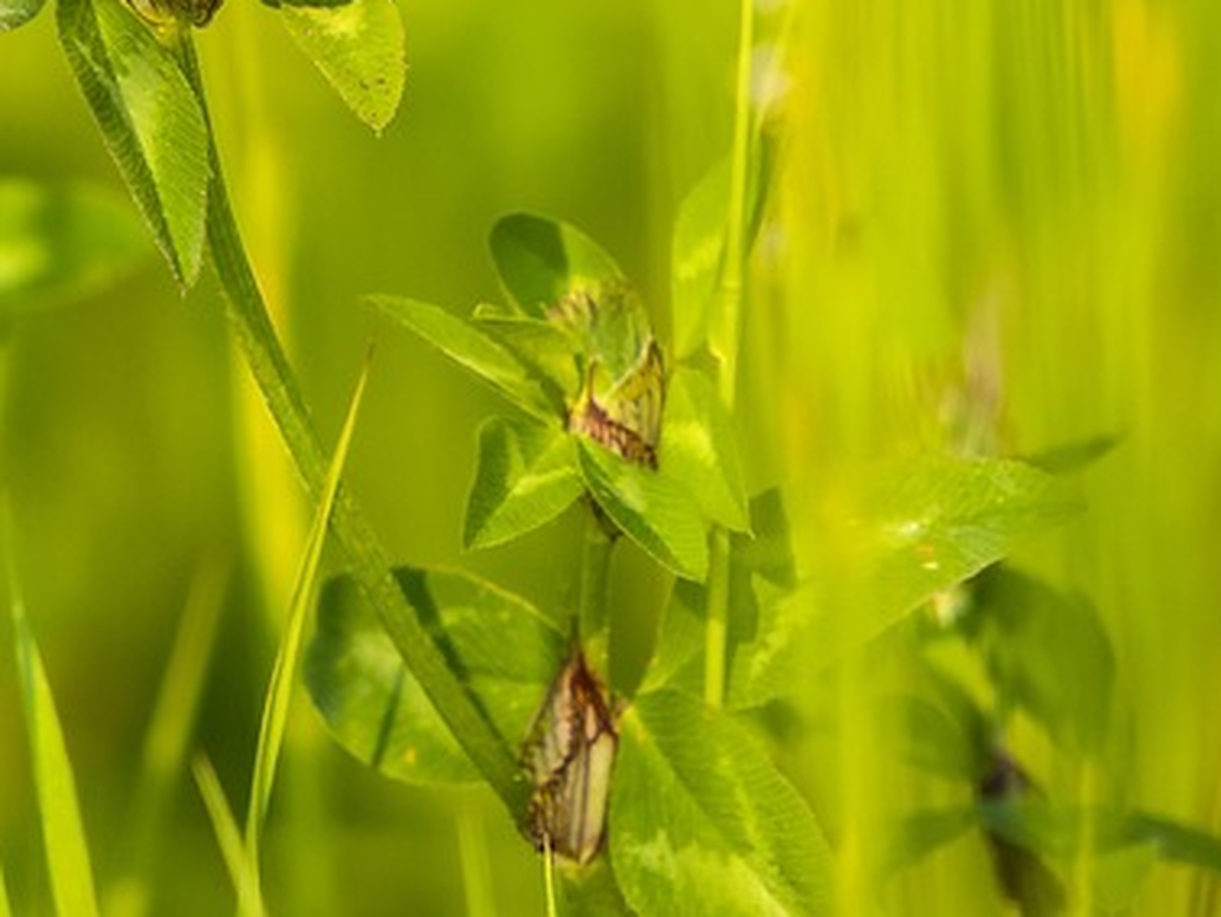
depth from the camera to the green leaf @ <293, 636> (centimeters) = 26.1
